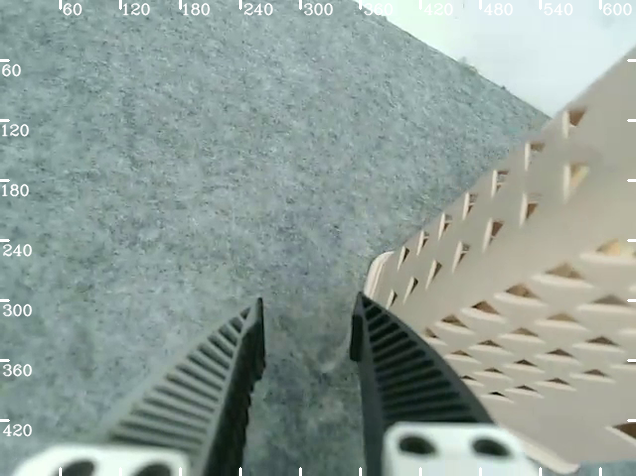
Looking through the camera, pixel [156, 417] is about 3 inches away.
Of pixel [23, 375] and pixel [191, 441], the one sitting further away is pixel [23, 375].
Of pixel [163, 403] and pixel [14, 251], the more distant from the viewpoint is pixel [14, 251].
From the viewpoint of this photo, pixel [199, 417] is 3 inches away.
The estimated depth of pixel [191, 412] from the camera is 3 inches.
